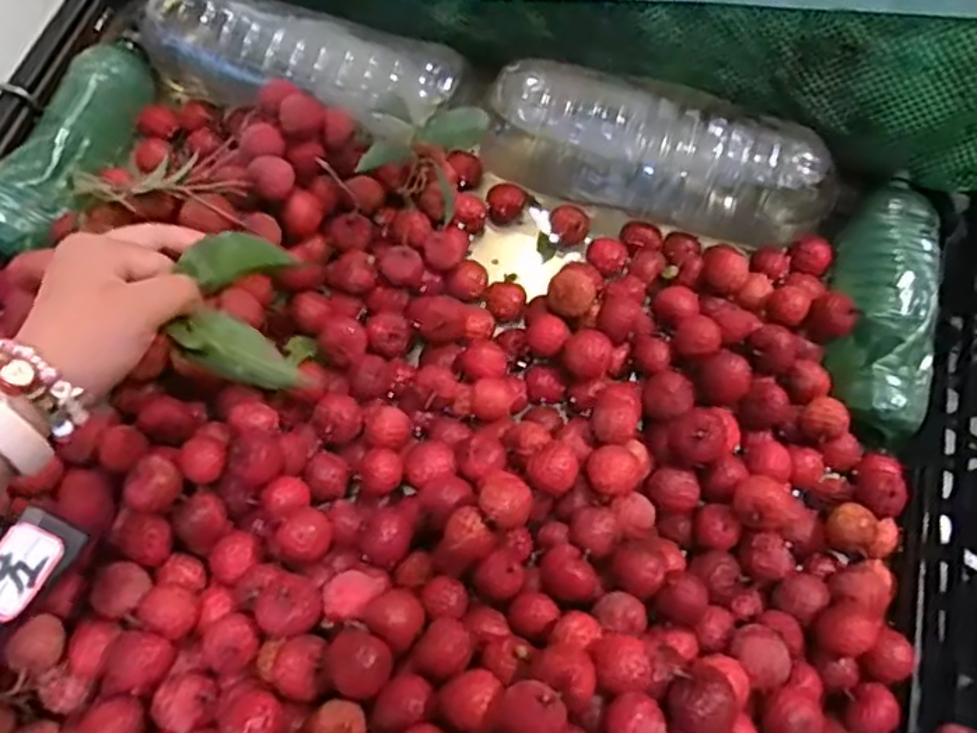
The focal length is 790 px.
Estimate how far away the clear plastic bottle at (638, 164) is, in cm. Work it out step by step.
Endpoints: (485, 103), (838, 195)
True size ~ 29.1 cm
Size in pixels = sqrt((838 - 485)**2 + (195 - 103)**2) = 365 px
Depth = focal length * true size / size in pixels = 790 * 29.1 / 365 = 63.0 cm
